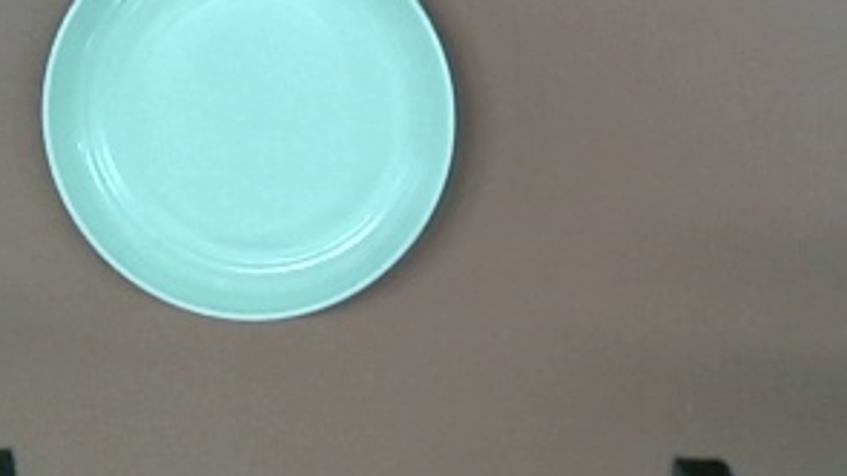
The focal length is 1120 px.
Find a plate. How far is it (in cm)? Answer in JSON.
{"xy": [251, 116], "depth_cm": 55.3}
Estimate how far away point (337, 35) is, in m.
0.546
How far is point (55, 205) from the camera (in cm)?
56.7
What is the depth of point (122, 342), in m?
0.575
